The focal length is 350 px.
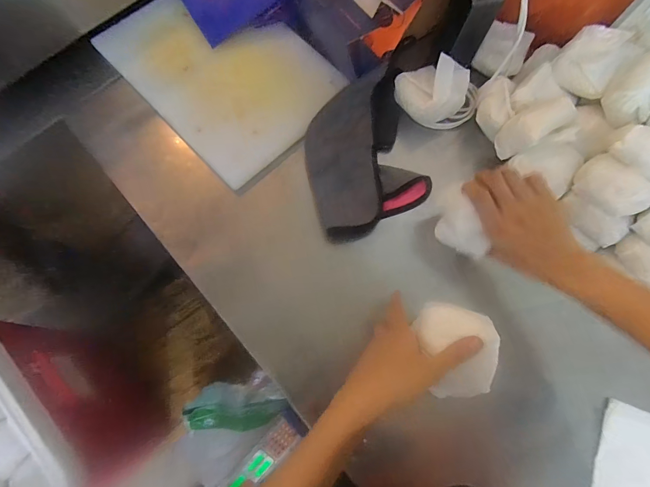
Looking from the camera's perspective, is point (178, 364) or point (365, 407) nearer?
point (365, 407)

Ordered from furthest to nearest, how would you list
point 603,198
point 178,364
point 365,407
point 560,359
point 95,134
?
point 178,364
point 95,134
point 560,359
point 603,198
point 365,407

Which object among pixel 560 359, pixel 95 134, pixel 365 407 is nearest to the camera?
pixel 365 407

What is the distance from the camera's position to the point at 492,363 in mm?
346

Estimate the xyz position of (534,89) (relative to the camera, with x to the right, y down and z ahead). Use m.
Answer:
(0.296, -0.217, 0.507)

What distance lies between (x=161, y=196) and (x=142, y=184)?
31 mm

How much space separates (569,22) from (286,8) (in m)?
0.438

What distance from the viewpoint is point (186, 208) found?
495 millimetres

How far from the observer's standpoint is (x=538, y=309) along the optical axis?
0.487 m

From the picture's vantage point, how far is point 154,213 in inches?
18.96

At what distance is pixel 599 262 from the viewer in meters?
0.358

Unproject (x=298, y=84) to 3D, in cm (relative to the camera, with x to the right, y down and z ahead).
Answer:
(-4.3, -24.7, 55.5)

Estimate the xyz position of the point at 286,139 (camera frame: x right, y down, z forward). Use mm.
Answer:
(-59, -156, 533)

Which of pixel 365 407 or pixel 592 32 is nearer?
pixel 365 407

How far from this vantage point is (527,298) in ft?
1.624

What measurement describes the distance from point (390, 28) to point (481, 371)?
0.459m

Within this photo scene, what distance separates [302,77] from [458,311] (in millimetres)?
421

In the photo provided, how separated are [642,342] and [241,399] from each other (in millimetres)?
602

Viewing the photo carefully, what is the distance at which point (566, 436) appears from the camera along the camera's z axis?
43.6cm

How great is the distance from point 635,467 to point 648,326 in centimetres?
22.9

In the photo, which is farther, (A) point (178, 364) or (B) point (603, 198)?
(A) point (178, 364)

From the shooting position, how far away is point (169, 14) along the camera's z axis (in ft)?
1.815

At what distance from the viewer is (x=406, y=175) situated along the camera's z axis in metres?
0.521
